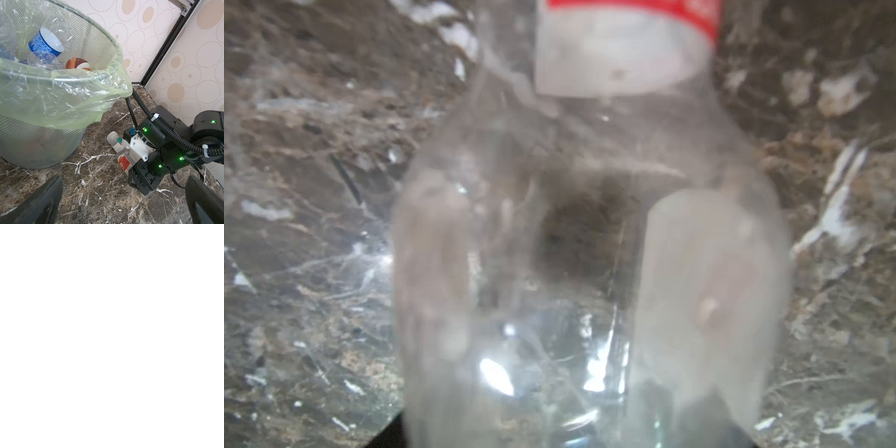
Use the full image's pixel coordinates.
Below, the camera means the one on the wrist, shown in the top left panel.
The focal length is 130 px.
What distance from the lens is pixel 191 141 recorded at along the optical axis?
20.5cm

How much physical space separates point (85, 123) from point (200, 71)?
645 millimetres

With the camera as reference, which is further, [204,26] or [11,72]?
[204,26]

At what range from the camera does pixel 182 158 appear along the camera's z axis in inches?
8.61

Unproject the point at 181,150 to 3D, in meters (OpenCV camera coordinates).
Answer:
(0.127, 0.066, 0.216)

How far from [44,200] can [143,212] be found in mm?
363

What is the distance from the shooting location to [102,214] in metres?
0.311

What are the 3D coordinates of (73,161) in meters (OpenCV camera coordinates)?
(-0.106, 0.131, 0.367)

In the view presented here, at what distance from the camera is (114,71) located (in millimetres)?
169

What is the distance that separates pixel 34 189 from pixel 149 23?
69.2cm

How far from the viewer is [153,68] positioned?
76.5cm

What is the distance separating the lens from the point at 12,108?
130mm

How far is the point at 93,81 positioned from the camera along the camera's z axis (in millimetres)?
146

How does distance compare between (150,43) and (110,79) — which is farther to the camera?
(150,43)

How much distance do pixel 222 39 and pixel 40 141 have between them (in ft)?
2.399

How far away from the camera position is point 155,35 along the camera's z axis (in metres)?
0.622

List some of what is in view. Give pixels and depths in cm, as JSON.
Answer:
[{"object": "pale cap", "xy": [112, 137], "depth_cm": 42.9}]

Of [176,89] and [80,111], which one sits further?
[176,89]
